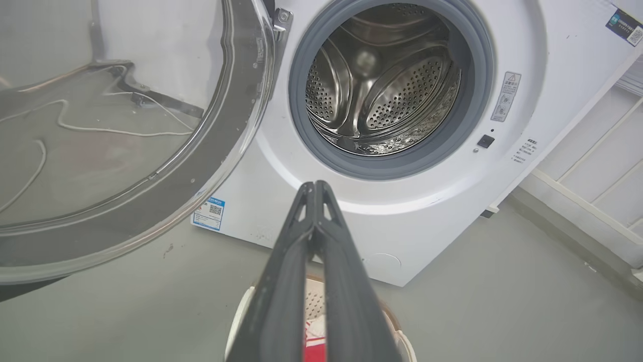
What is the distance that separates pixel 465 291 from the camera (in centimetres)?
82.2

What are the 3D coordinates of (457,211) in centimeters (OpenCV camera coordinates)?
(29.8, 8.3, 53.0)

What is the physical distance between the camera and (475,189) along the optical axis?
49.5 centimetres

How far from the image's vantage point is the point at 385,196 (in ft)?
1.779

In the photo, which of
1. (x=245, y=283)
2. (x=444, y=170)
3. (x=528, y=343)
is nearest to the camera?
(x=444, y=170)

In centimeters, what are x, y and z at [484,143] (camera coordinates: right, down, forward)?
(31.1, -5.7, 45.9)

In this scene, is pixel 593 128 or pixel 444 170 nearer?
pixel 444 170

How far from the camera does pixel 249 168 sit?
511mm

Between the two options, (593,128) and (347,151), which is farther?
(593,128)

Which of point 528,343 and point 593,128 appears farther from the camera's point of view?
point 593,128

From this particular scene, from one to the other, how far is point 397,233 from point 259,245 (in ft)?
1.196

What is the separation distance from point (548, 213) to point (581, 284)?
19.84 inches

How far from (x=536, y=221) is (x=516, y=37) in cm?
158.6

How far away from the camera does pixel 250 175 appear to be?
0.520 meters

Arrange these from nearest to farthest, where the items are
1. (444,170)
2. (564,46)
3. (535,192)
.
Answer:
(564,46)
(444,170)
(535,192)

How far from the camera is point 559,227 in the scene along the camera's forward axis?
141.6 centimetres

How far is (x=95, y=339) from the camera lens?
412mm

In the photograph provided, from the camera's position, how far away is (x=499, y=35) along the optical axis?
1.186 ft

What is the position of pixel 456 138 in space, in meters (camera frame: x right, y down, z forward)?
(0.258, -0.067, 0.462)

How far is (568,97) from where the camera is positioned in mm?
382

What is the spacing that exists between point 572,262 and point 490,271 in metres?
0.719

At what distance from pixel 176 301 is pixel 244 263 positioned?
0.165 metres

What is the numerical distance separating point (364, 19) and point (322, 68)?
17.6cm
